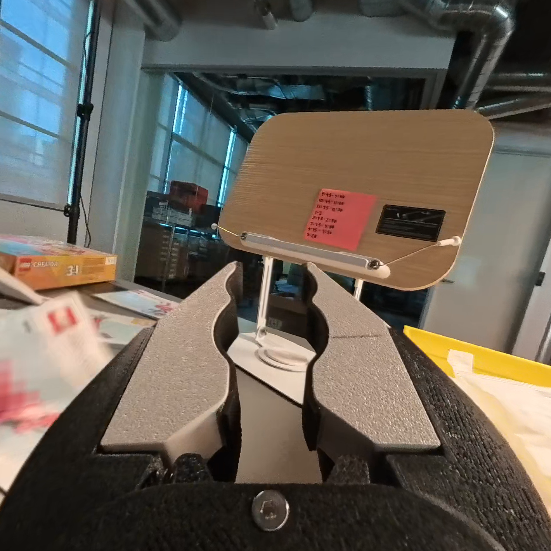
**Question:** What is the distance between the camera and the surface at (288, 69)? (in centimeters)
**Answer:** roughly 292.7 centimeters

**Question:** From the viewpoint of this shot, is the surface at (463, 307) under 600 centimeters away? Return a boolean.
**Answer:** true

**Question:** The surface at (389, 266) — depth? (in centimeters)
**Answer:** roughly 37.2 centimeters

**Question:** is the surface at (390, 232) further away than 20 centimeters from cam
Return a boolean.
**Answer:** true

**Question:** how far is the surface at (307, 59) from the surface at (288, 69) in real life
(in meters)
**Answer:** roughly 0.186 meters

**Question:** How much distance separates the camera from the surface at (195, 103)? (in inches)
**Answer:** roughly 190.5 inches

